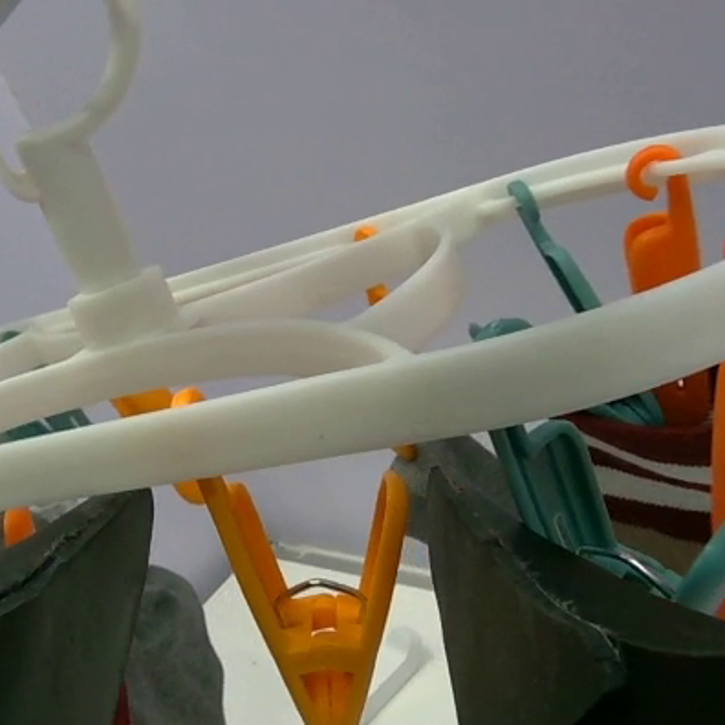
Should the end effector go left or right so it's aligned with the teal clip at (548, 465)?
right
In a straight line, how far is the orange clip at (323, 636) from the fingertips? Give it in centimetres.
3.0 centimetres
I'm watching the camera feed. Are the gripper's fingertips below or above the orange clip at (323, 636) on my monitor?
above
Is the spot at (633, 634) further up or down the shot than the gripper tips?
down
